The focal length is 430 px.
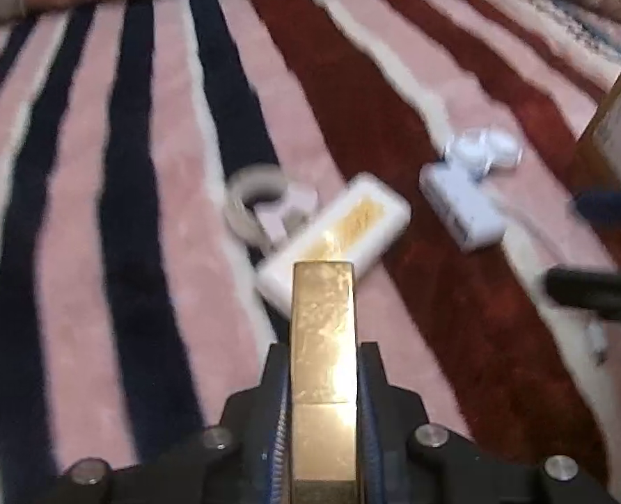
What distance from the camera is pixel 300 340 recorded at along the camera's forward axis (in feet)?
0.381

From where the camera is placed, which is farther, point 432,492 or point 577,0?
point 577,0

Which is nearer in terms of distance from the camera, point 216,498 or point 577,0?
point 216,498

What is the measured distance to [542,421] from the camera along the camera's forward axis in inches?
6.71

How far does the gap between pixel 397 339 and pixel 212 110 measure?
7.28 inches

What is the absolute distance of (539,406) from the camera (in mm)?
175

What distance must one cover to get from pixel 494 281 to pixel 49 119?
30.9cm

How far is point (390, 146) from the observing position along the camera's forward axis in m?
0.261

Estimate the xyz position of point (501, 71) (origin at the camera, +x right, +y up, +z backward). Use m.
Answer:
(0.179, 0.169, -0.347)

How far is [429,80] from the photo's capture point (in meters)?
0.315

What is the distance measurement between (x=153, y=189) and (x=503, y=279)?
19.6cm

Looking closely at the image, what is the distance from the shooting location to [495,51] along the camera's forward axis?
0.378m

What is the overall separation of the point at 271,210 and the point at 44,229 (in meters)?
0.125

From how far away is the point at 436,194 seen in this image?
23.2 centimetres

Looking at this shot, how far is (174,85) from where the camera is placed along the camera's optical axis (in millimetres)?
284

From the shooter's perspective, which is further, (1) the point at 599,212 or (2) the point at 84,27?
(2) the point at 84,27

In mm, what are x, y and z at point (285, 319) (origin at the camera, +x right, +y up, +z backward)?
(-11, -30, -189)

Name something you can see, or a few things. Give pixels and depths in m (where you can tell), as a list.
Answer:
- white two-domed case [484, 149]: 0.258 m
- clear tape roll [254, 198]
- striped blanket [11, 190]: 0.212 m
- gold rectangular bar [324, 400]: 0.109 m
- yellow label [335, 230]: 0.201 m
- cable [461, 202]
